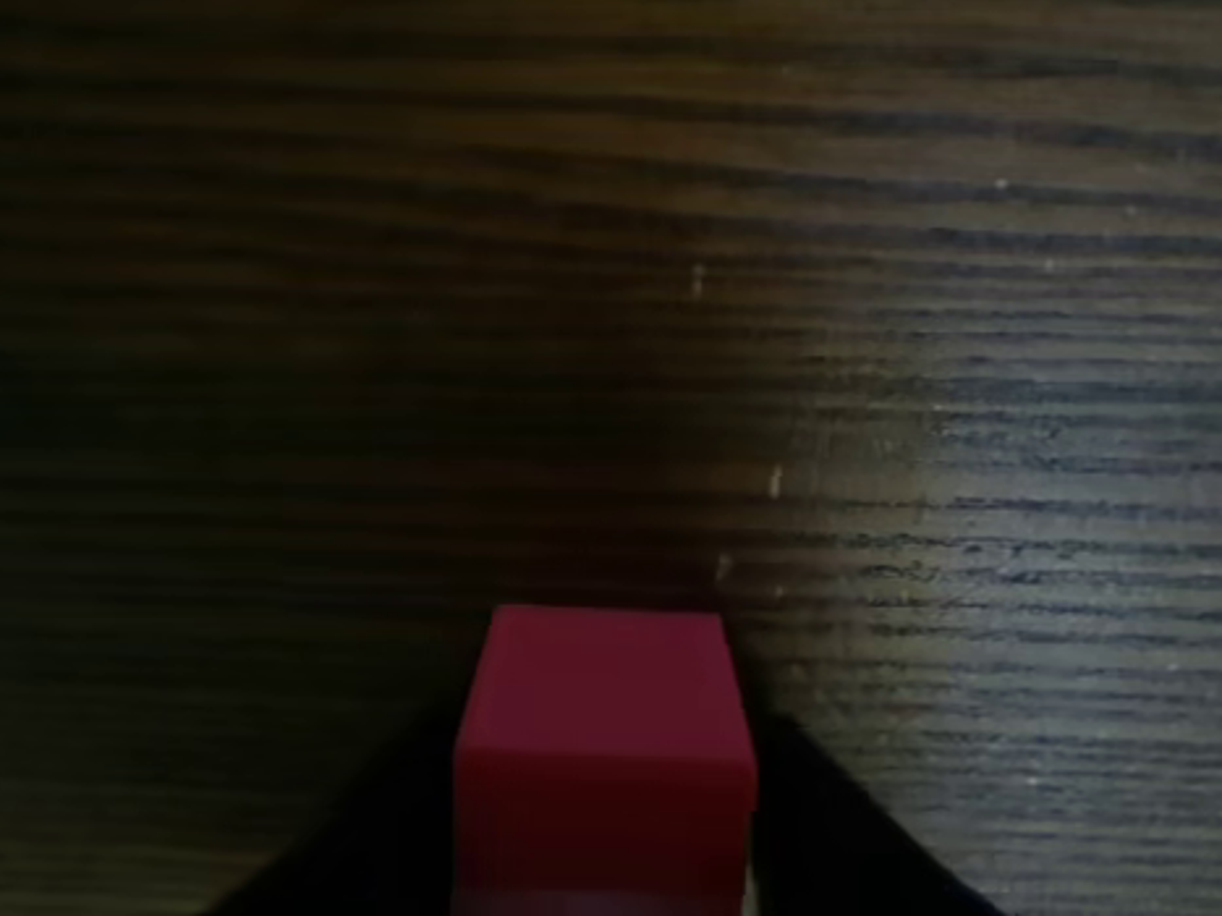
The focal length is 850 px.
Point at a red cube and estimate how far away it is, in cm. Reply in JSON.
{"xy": [603, 749], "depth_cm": 7.2}
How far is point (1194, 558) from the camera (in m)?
0.092
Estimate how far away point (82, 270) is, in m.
0.088
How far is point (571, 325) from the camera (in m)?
0.088
